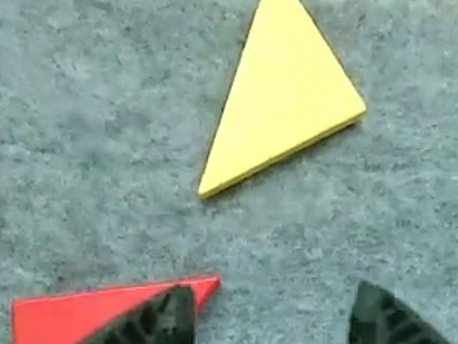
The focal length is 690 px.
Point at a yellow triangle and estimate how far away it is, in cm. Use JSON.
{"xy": [292, 96], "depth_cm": 24.8}
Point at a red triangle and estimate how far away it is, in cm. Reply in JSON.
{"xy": [53, 324], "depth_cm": 21.7}
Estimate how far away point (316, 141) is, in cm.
24.9
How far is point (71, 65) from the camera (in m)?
0.253
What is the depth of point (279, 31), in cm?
25.8
